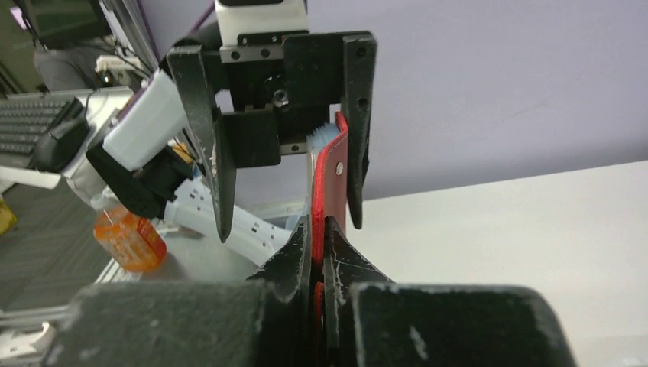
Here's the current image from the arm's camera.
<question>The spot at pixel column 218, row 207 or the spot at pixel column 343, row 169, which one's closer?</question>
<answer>spot at pixel column 343, row 169</answer>
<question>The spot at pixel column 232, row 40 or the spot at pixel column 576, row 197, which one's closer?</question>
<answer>spot at pixel column 232, row 40</answer>
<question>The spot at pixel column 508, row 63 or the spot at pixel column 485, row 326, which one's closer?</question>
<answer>spot at pixel column 485, row 326</answer>
